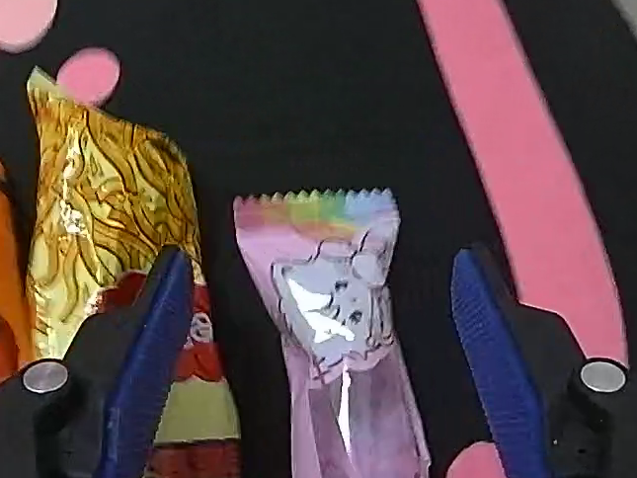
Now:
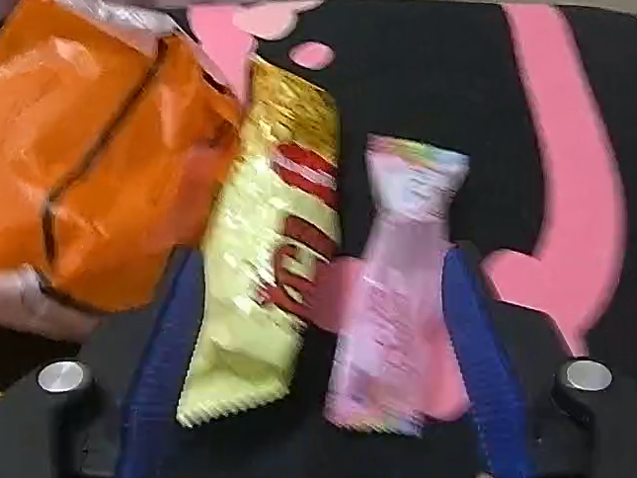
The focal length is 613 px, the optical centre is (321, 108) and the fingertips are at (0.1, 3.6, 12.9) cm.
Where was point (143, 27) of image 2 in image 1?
out of view
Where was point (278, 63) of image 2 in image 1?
[66, 97]
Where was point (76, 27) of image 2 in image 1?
out of view
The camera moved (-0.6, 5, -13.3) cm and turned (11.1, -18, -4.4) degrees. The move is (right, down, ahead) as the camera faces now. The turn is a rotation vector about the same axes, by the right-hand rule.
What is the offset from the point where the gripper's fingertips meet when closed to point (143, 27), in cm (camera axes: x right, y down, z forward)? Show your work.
In image 1: out of view, so can't triangulate
Depth ≈ 24.6 cm
Right of the camera ≈ -7.4 cm
Down from the camera ≈ -3.4 cm
Offset = (right, down, depth) − fingertips = (-7.4, -3.4, 24.6) − (0.1, 3.6, 12.9) = (-7.5, -7.0, 11.7) cm
Between the fingers? no
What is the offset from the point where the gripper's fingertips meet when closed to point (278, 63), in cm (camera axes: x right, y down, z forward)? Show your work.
In image 1: (66, 97)
Lens distortion: noticeable, but triangulation still works here
With the camera's turn undone = (66, 97) rotated by (-11.1, 18, 4.4) degrees = (267, 203)
Parallax in y = 203 − 63 = 140 px
Pixels from centre = 203 − 108 = 95 px
Depth = (focal length × move down − pixels from centre × move ahead) ÷ parallax = (613 × 5 − 95 × (-13.3)) ÷ 140 = (3065 − (-1263.5)) ÷ 140 = 4328.5 ÷ 140 = 30.9 cm
Right of the camera = (x − centre x) × depth ÷ focal length = (278 − 321) × 30.9 ÷ 613 = -2.2 cm
Down from the camera = (y − centre y) × depth ÷ focal length = (63 − 108) × 30.9 ÷ 613 = -2.3 cm
Offset = (right, down, depth) − fingertips = (-2.2, -2.3, 30.9) − (0.1, 3.6, 12.9) = (-2.3, -5.9, 18.0) cm
Between the fingers? no
